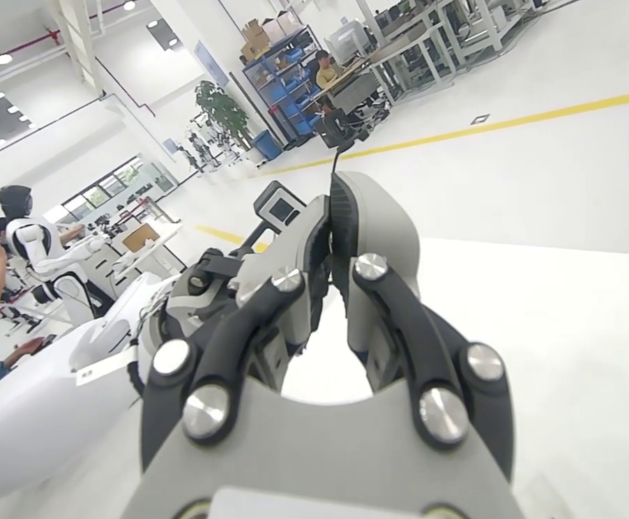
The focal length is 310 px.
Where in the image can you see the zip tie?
(336,159)

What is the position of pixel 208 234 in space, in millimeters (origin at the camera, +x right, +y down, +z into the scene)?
(-1329, -364, 3986)

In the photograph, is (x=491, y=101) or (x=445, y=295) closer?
(x=445, y=295)

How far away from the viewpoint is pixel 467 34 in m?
2.920

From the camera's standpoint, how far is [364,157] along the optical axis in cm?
309.6

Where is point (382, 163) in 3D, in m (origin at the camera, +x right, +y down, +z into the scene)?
(0.628, -0.894, 2.715)

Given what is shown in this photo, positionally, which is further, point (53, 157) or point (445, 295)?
point (53, 157)

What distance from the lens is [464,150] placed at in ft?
6.744

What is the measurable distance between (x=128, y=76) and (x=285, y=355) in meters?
7.319

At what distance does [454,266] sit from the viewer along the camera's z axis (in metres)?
0.522

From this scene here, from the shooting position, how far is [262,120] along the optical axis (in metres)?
4.743

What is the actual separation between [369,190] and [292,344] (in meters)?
0.053

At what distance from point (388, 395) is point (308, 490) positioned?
0.80 inches

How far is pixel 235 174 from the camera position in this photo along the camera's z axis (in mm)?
5606

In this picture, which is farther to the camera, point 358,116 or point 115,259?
point 358,116

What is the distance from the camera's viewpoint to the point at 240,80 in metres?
4.358

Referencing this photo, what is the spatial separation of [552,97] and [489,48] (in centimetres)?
177.3

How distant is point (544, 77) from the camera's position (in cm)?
205.7
